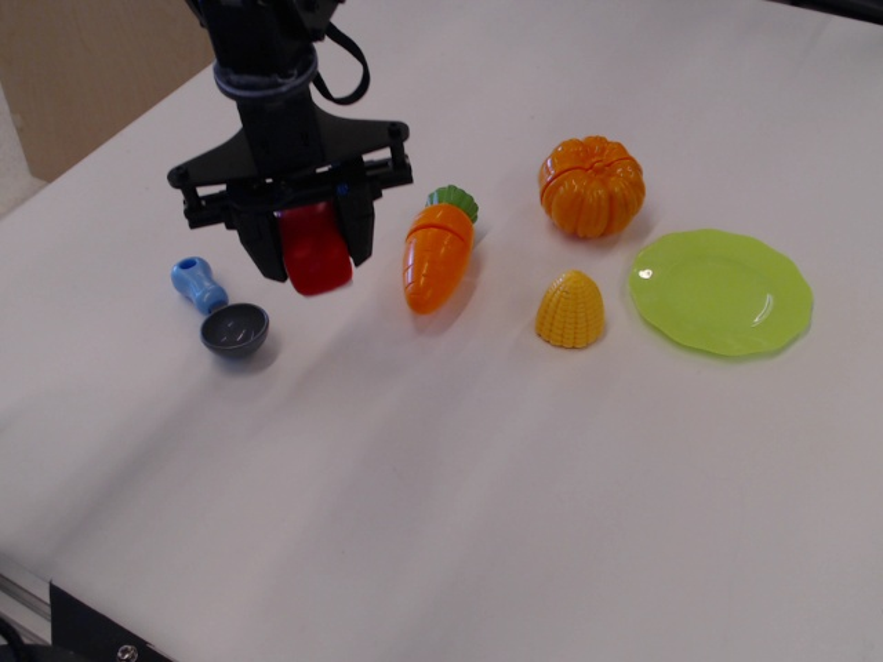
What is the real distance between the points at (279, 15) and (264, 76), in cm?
2.6
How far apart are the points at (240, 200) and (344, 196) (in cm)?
4.5
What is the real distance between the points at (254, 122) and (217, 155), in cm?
4.0
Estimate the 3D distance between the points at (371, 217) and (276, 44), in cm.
9.9
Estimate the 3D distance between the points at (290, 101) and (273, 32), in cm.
2.8
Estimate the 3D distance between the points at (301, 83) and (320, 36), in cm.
1.9
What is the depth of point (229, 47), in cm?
30.8
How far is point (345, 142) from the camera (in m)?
0.362
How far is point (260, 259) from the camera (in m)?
0.389
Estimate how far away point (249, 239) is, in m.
0.376
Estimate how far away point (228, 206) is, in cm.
36.4
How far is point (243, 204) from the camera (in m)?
0.364
